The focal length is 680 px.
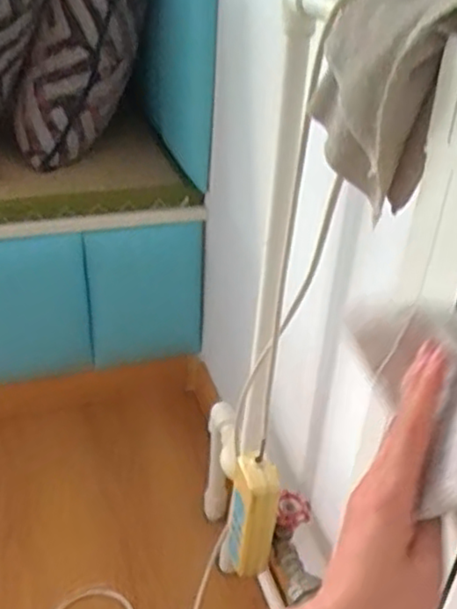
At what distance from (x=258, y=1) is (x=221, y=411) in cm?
63.6

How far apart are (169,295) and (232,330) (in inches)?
6.15

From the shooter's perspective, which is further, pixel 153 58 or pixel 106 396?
pixel 106 396

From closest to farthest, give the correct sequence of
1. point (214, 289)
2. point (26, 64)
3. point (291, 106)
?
point (291, 106)
point (26, 64)
point (214, 289)

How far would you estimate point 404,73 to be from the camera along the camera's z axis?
38.9 centimetres

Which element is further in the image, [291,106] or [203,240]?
[203,240]

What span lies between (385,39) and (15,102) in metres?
1.006

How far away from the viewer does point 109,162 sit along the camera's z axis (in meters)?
1.292

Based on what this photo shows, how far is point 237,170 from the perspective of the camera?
3.979ft

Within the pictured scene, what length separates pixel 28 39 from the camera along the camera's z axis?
3.918 feet

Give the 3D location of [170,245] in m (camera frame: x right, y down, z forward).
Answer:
(-0.110, -0.113, 1.294)

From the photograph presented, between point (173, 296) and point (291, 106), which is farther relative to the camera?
point (173, 296)

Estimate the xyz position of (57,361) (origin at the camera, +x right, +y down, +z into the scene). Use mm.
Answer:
(-345, 116, 1390)

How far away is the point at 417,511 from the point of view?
0.362 meters

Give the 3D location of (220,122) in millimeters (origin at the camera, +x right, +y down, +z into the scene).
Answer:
(-14, -315, 1177)

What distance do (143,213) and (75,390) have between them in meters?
0.404

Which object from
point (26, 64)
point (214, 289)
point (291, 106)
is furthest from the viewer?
point (214, 289)

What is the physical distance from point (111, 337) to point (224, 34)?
0.635 meters

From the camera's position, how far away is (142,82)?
1.277 meters

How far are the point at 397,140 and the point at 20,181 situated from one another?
96.7cm

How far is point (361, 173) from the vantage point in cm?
47.3

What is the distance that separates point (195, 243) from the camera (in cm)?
130.7

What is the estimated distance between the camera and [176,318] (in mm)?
1404
